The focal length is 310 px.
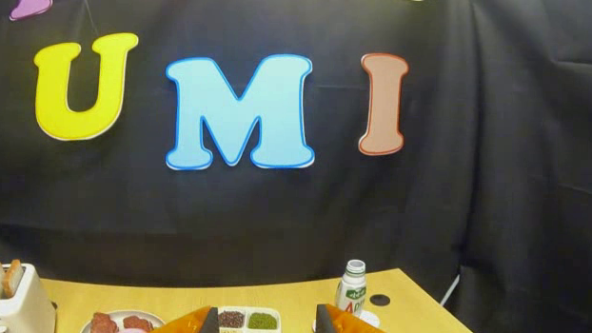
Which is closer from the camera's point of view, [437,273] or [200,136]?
[200,136]

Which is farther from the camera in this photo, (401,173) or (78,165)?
(401,173)

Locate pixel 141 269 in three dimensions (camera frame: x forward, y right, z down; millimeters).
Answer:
(525, -308, 236)

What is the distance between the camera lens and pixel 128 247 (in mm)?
515

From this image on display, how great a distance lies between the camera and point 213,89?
515 millimetres

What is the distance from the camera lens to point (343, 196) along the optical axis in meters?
0.60

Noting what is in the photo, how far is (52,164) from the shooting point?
1.505 feet

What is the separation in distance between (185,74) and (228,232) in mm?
345

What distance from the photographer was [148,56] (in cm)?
47.9

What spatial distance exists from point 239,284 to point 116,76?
20.77 inches

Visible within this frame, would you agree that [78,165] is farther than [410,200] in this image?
No

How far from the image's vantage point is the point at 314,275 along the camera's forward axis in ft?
2.00

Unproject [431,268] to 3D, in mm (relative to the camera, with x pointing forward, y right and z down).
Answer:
(670, 342, 286)

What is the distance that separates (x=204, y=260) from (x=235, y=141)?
0.27m

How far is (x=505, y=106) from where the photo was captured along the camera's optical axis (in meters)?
0.56

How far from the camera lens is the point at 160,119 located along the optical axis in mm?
503

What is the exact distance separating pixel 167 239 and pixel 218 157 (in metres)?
0.20

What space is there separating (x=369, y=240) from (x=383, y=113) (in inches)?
12.03

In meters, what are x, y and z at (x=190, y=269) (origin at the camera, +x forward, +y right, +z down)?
(0.549, -0.206, 0.233)

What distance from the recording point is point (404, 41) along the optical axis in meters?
0.58

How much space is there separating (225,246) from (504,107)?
69.7 cm
